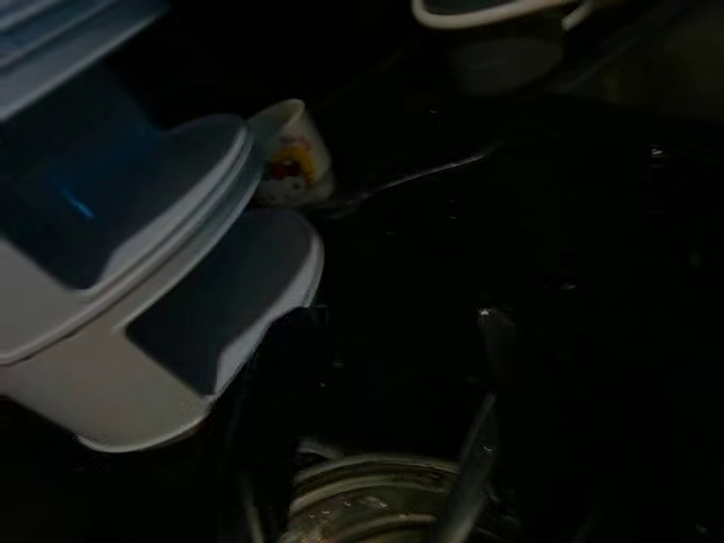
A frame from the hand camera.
the spot at (134,268)/the spot at (129,154) closer to camera ... spot at (134,268)
distance from the spot at (232,218) to the spot at (129,154) (centimeters) ... 18
camera-to-spot at (232,218) distance (centimeters) ... 27
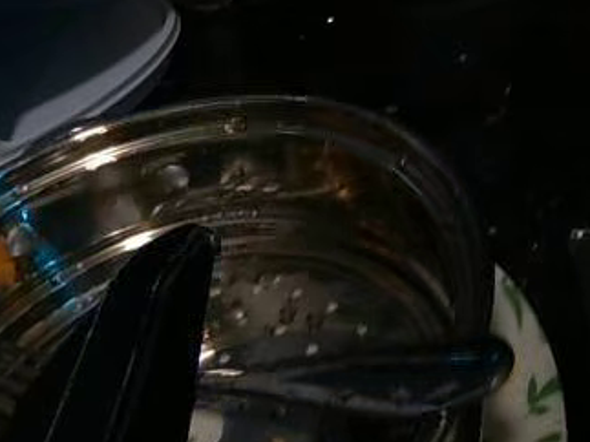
the spot at (358,139)/the spot at (468,205) closer to camera ... spot at (468,205)
distance from the spot at (152,52) to the spot at (168,269) (centimeters) ... 35
camera-to-spot at (426,176) distance (centimeters) ... 20
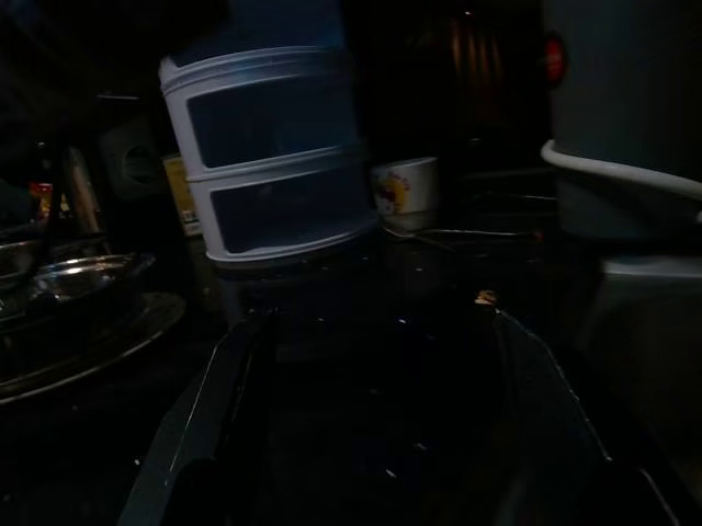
the spot at (139,173)/the spot at (461,59) closer to camera ... spot at (461,59)
distance from the spot at (271,299) to the spot at (461,59) (centimeters) ... 39
camera-to-spot at (301,162) distance (centimeters) ... 49
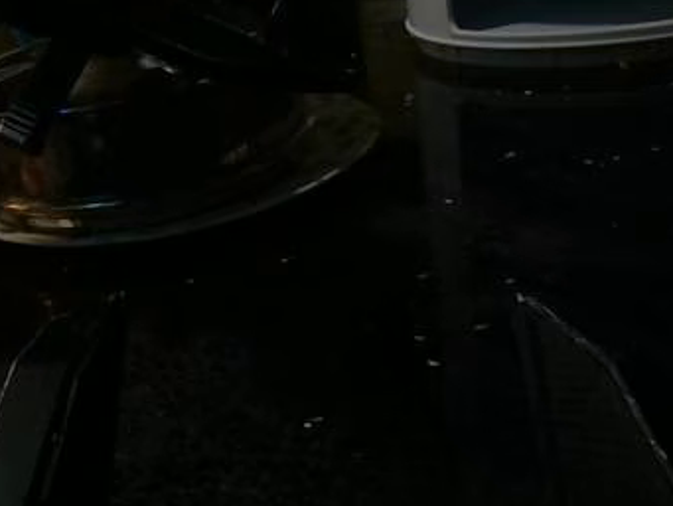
the spot at (492,109)/the spot at (271,396) closer to camera ... spot at (271,396)
distance from the spot at (654,489) to the spot at (492,109) (centimeters) ... 33
camera-to-spot at (476,350) distance (centimeters) ... 22
